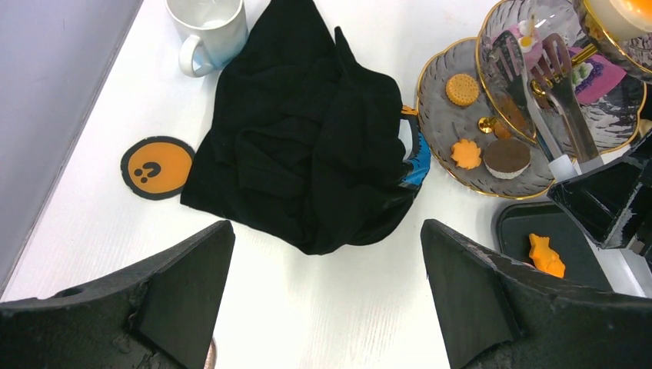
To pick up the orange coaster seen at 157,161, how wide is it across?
Close to 3.2 inches.
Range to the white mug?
Close to 15.2 inches.
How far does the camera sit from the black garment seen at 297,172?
Maybe 15.0 inches.
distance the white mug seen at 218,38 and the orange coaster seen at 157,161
It's about 6.6 inches.
